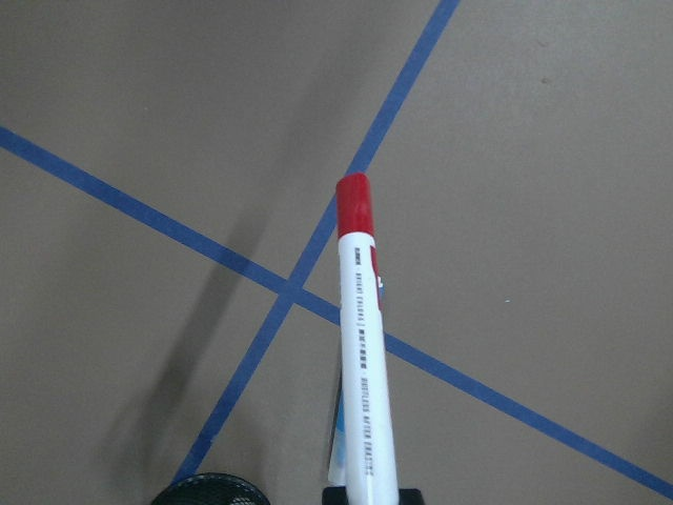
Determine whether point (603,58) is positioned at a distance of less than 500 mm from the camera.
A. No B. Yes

B.

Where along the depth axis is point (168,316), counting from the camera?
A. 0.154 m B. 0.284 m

B.

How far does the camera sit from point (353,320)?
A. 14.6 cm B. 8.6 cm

A.

